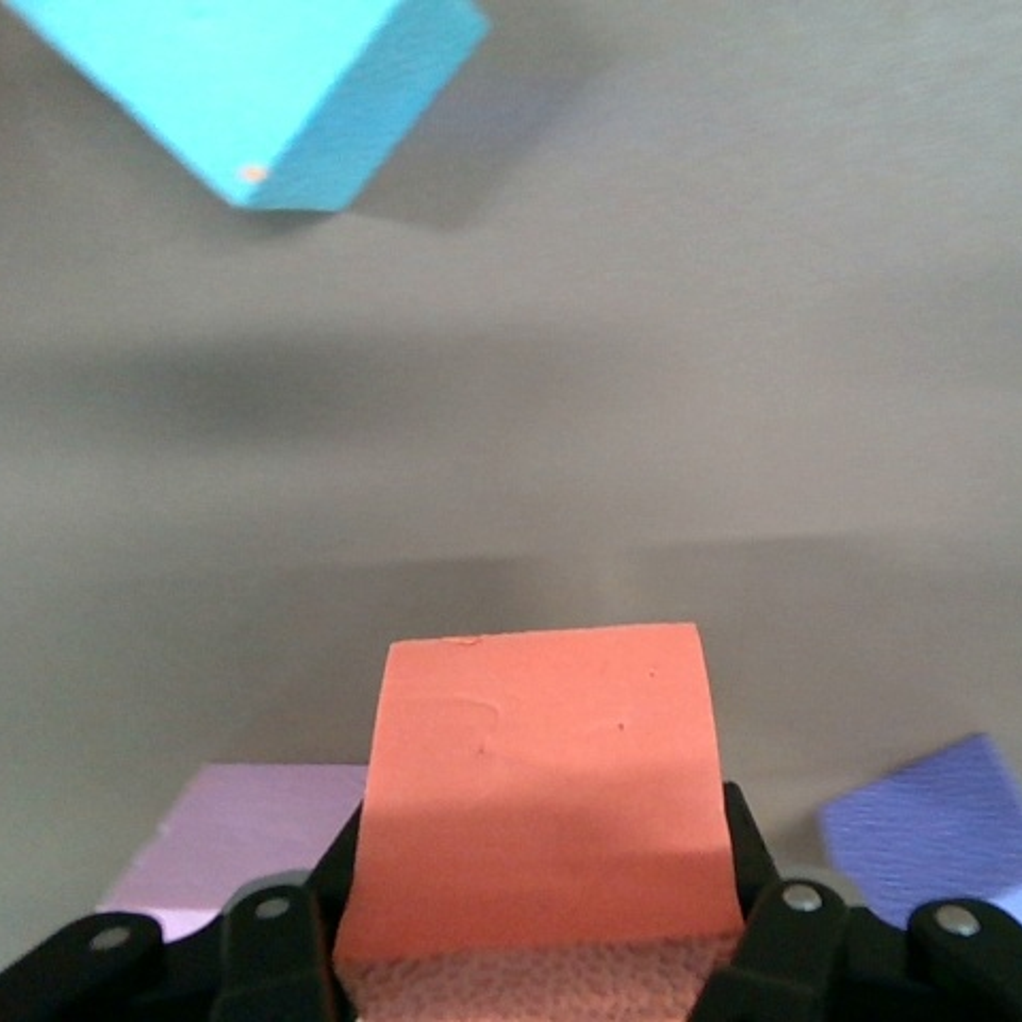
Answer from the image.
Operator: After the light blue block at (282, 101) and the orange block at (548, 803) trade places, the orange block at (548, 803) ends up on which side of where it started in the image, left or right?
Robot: left
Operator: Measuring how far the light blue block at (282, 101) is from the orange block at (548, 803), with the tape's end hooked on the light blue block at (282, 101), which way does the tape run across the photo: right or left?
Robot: right
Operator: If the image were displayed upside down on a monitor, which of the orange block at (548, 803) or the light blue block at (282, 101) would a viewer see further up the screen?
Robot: the orange block
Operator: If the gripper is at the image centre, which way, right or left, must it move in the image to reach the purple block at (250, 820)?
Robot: left
